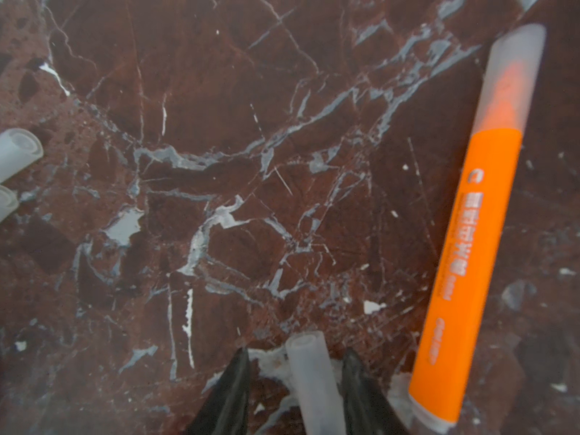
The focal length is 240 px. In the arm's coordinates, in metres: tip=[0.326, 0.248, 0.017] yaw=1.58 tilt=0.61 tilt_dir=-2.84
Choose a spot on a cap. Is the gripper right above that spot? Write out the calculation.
Cap: at (311, 380)
Going straight down, the gripper lands at: (291, 355)
Error right in the picture ≈ 0.009 m
Error up in the picture ≈ -0.008 m
Picture right, in the arm's axes = (cos(yaw), sin(yaw)) = (cos(1.58), sin(1.58)) = (-0.009, 1.000)
Picture up, in the arm's axes = (-sin(yaw), cos(yaw)) = (-1.000, -0.009)
Move = error right × picture right + error up × picture up = 0.009 × (-0.009, 1.000) + (-0.008) × (-1.000, -0.009) = (0.008, 0.009) m
Target = tip + move = (0.326, 0.248) + (0.008, 0.009) = (0.334, 0.257) m
Length of the move = √(0.008² + 0.009²) = 0.012 m
Lined up (within 0.02 m)? 0.012 < 0.02, so yes
